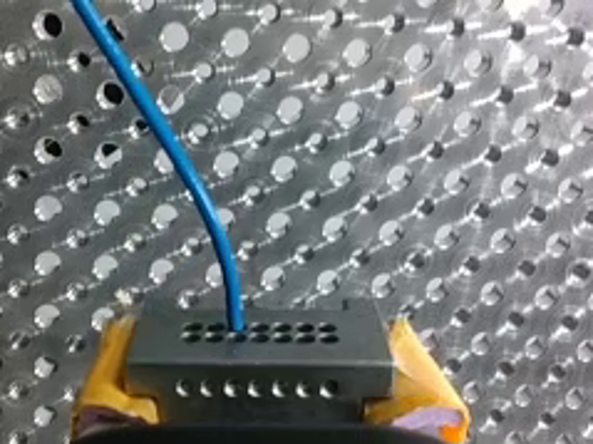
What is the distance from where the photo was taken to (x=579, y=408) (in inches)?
11.61

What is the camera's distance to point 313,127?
0.834 feet

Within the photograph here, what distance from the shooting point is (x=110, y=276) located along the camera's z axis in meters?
0.262

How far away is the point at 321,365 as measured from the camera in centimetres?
11.5

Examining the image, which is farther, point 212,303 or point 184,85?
point 212,303

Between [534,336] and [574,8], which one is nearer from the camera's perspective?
[574,8]

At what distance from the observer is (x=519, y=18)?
0.825 ft

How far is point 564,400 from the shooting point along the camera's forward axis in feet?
0.964

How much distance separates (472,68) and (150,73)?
4.23 inches

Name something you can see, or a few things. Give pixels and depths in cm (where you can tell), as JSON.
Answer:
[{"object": "connector", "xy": [259, 358], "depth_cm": 11.5}, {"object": "blue cable", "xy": [155, 127]}]

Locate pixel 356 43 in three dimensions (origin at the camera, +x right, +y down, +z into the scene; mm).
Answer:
(19, -59, 249)

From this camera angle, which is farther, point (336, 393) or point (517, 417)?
point (517, 417)

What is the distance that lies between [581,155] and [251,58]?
11.9 cm

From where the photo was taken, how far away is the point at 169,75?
0.244 meters

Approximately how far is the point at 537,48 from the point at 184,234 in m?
0.133

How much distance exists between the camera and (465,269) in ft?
0.905

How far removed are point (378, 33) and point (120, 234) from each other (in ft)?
0.362

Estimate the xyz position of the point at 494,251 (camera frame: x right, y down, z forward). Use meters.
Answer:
(0.071, 0.011, 0.273)
